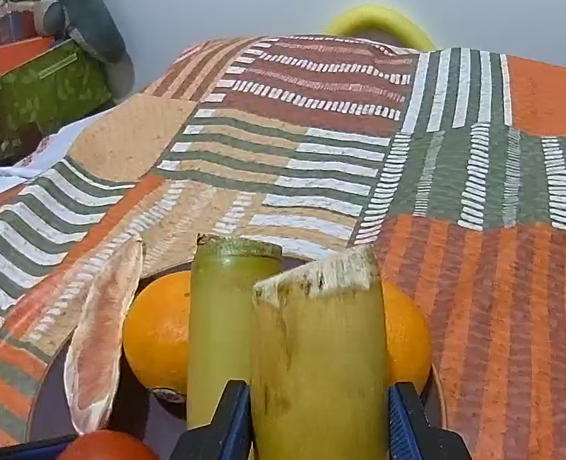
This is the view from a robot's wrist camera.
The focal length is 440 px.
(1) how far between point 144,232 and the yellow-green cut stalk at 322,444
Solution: 25.1cm.
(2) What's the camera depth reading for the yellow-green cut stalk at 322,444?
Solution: 9.6cm.
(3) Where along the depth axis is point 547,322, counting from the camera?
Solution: 20.1cm.
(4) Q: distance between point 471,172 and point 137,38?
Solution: 143.7cm.
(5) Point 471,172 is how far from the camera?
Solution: 30.3cm.
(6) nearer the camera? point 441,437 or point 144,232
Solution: Point 441,437.
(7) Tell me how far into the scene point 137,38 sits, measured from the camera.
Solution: 140.2cm.
